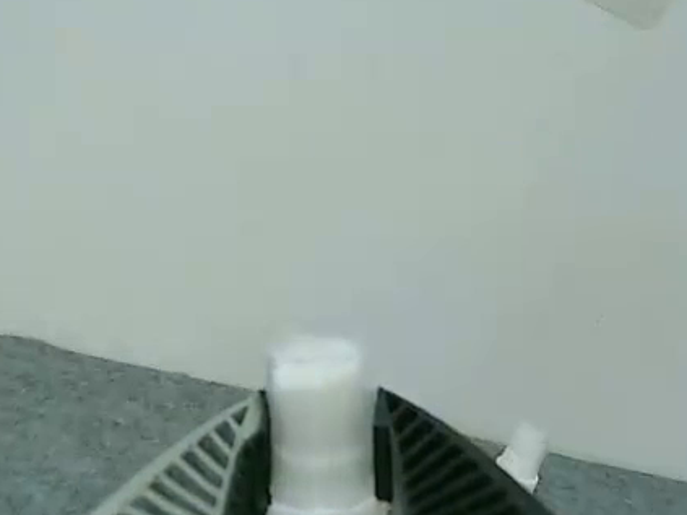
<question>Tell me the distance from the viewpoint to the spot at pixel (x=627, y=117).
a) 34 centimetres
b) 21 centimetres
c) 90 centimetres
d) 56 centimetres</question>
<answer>d</answer>
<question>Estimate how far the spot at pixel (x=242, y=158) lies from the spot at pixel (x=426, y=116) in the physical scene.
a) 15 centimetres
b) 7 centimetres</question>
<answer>a</answer>
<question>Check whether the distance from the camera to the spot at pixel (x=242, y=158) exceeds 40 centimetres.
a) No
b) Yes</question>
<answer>b</answer>
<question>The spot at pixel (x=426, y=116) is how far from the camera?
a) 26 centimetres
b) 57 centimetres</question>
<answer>b</answer>
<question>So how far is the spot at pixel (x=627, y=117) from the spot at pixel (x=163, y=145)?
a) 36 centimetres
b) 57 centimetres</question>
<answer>a</answer>
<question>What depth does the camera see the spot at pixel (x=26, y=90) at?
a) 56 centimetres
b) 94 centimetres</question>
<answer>a</answer>
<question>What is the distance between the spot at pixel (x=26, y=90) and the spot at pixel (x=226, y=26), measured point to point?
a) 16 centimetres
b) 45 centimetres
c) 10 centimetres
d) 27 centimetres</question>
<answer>a</answer>
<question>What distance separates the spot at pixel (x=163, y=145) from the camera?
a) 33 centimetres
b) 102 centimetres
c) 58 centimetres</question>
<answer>c</answer>
